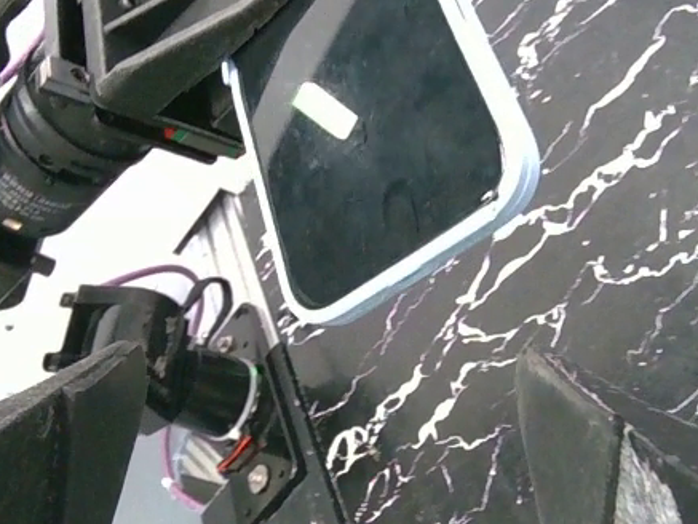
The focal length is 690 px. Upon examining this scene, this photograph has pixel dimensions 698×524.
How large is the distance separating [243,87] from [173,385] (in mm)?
302

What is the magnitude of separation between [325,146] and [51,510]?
0.109 meters

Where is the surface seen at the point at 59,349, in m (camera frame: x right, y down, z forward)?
(-0.183, 0.055, 0.441)

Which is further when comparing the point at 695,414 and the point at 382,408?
the point at 382,408

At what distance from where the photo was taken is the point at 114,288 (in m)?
0.464

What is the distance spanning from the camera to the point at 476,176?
14.4 cm

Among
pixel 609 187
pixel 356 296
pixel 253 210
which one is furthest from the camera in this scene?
pixel 253 210

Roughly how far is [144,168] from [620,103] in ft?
1.626

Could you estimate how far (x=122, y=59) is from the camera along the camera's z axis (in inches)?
8.75

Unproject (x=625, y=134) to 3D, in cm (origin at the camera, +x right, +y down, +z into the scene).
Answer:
(14.4, -6.6, 35.9)

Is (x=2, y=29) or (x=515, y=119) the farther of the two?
(x=2, y=29)

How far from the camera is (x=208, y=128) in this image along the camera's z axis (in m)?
0.243

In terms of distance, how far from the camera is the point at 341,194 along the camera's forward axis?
0.567 ft

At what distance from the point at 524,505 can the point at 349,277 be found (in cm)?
20.0

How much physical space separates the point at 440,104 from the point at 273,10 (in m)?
0.074

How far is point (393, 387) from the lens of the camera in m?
0.417

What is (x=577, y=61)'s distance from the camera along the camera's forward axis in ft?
1.348

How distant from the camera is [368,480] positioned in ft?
1.317

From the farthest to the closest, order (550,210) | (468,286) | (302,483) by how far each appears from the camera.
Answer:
(302,483) → (468,286) → (550,210)

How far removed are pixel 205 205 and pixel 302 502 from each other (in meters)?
0.404

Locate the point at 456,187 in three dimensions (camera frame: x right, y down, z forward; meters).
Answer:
(0.023, -0.016, 0.148)

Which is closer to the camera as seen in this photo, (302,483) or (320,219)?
(320,219)

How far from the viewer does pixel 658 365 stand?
292mm
